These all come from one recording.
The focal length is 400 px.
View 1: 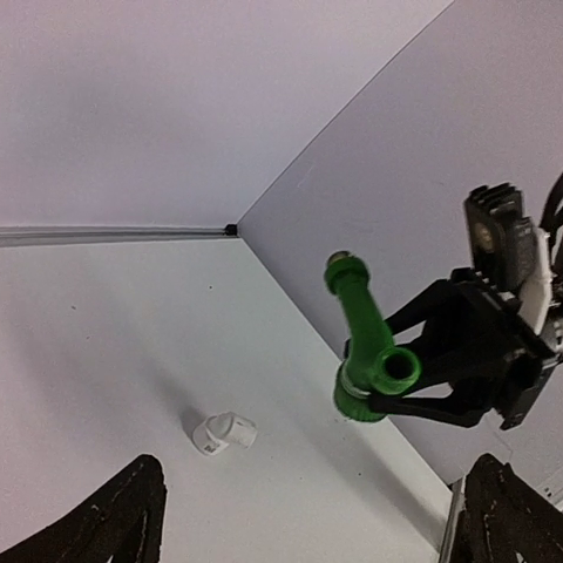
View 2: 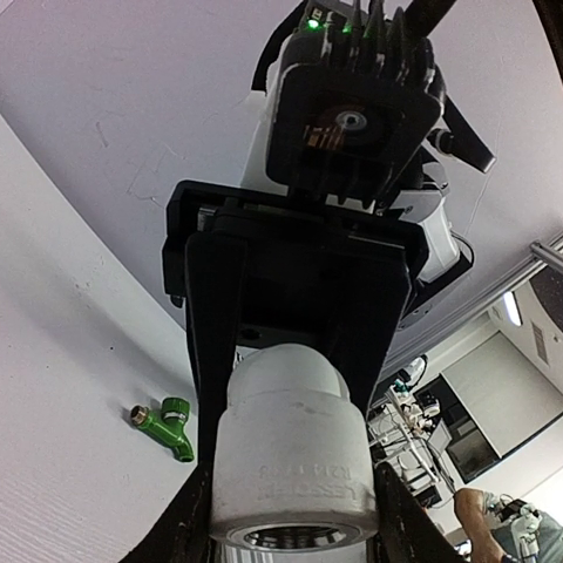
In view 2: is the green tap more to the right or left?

left

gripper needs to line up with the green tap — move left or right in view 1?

right

